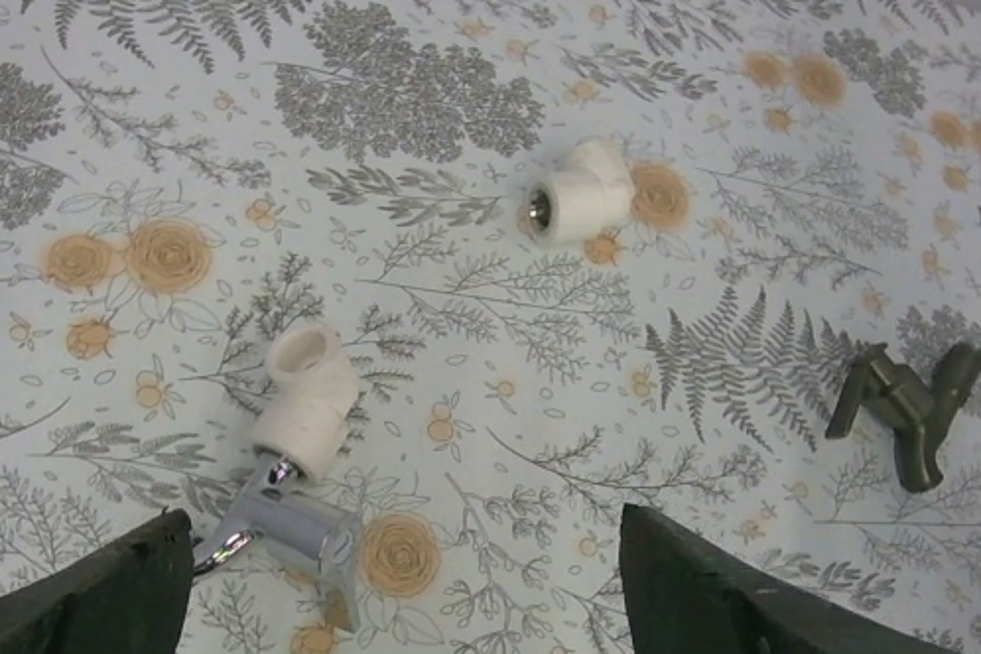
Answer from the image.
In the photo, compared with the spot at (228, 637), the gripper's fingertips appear higher.
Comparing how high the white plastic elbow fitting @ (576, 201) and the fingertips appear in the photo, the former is higher.
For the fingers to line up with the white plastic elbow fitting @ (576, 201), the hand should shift 8.6 cm right.
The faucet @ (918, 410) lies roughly 40.2 cm from the fingertips.
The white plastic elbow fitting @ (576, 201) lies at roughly 39.6 cm from the camera.
